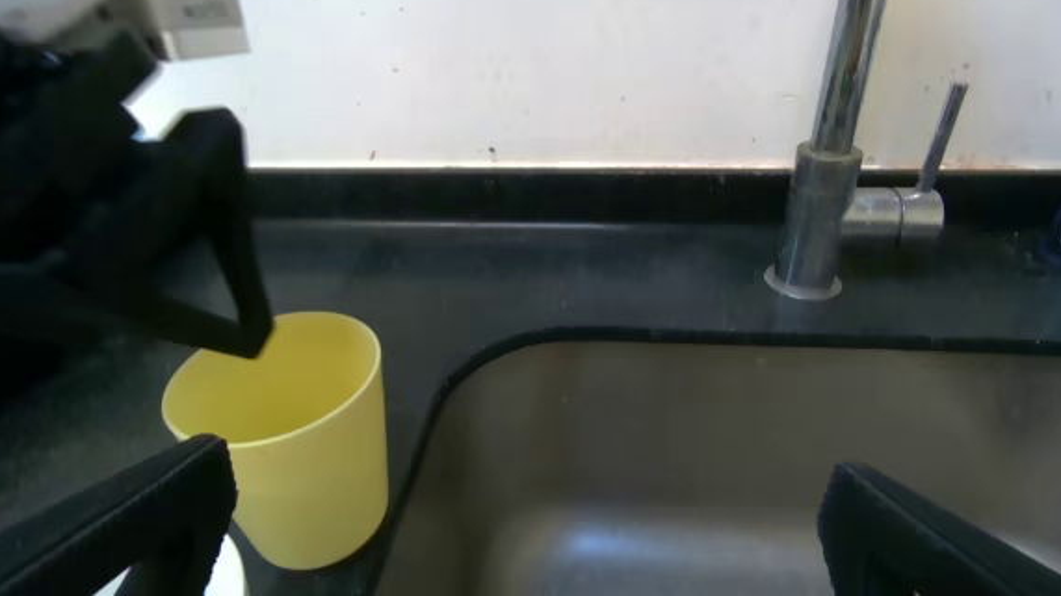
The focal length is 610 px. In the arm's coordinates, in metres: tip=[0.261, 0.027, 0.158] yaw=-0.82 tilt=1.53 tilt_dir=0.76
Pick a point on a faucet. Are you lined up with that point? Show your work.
Faucet: at (835, 114)
Spot straight below the gripper: below the picture
Gap right in the picture ~ 0.169 m
Gap up in the picture ~ 0.282 m
Picture right, in the arm's axes = (cos(yaw), sin(yaw)) = (cos(-0.82), sin(-0.82)) = (0.682, -0.731)
Picture up, in the arm's axes = (-sin(yaw), cos(yaw)) = (0.731, 0.682)
Move = gap right * picture right + gap up * picture up = 0.169 * (0.682, -0.731) + 0.282 * (0.731, 0.682) = (0.321, 0.069) m
Target = tip + move = (0.261, 0.027) + (0.321, 0.069) = (0.582, 0.096) m
Length of the move = sqrt(0.321**2 + 0.069**2) = 0.328 m
Lined up (within 0.02 m)? 0.328 >= 0.02, so no
